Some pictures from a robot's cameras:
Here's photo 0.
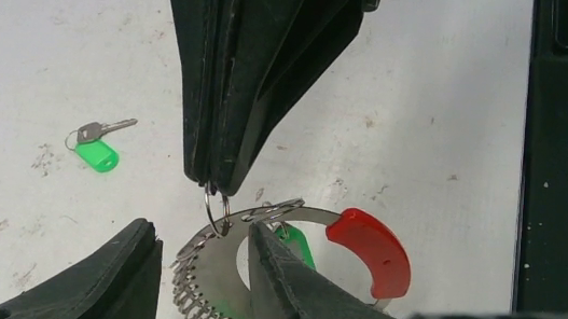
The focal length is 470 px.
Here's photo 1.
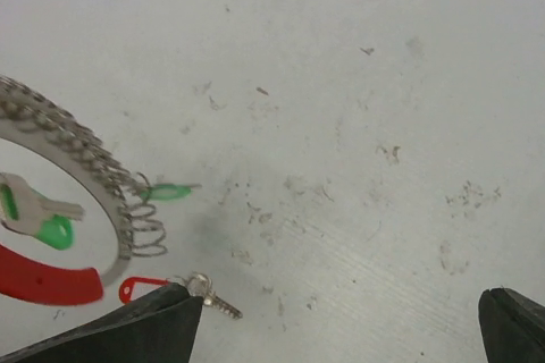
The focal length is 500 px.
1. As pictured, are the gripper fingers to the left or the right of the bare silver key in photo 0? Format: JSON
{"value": "right"}
